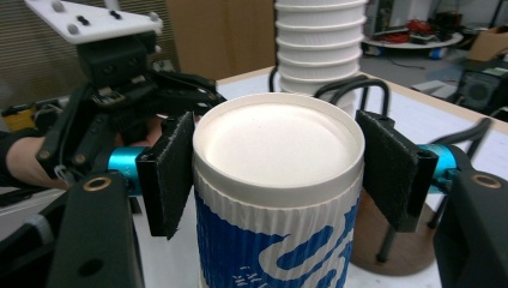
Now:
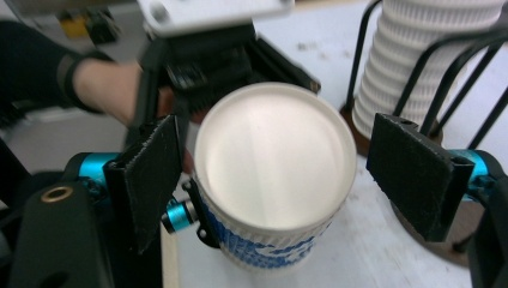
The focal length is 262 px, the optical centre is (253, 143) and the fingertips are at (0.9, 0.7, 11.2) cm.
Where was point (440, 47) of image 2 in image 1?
[322, 94]
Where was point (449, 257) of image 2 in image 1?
[376, 269]
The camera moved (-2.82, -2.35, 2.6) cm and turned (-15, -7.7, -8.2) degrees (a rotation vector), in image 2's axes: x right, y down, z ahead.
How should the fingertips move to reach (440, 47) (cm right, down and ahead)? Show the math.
Same point in image 1: (322, 94)
Lens distortion: small
With the camera's turn undone = (322, 94) rotated by (15, 7.7, 8.2) degrees = (382, 28)
Parallax in x = 382 - 440 = -58 px
Pixels from centre = 382 - 253 = 129 px
Depth = (focal length × move right - pixels from centre × move ahead) / parallax = (262 × (-2.82) - 129 × 2.6) / (-58) = (-738.84 - 335.4) / (-58) = -1074.24 / (-58) = 18.5 cm
Right of the camera ≈ 13.4 cm
Down from the camera ≈ -6.8 cm
From the fingertips = (right, down, depth) - fingertips = (13.4, -6.8, 18.5) - (0.9, 0.7, 11.2) = (12.5, -7.5, 7.3) cm
Between the fingers? no
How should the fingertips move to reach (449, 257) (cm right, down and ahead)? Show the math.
Same point in image 1: (376, 269)
Lens distortion: small
With the camera's turn undone = (376, 269) rotated by (15, 7.7, 8.2) degrees = (393, 216)
Parallax in x = 393 - 449 = -56 px
Pixels from centre = 393 - 253 = 140 px
Depth = (focal length × move right - pixels from centre × move ahead) / parallax = (262 × (-2.82) - 140 × 2.6) / (-56) = (-738.84 - 364) / (-56) = -1102.84 / (-56) = 19.7 cm
Right of the camera ≈ 15.0 cm
Down from the camera ≈ 8.6 cm
From the fingertips = (right, down, depth) - fingertips = (15.0, 8.6, 19.7) - (0.9, 0.7, 11.2) = (14.1, 7.9, 8.5) cm
Between the fingers? no
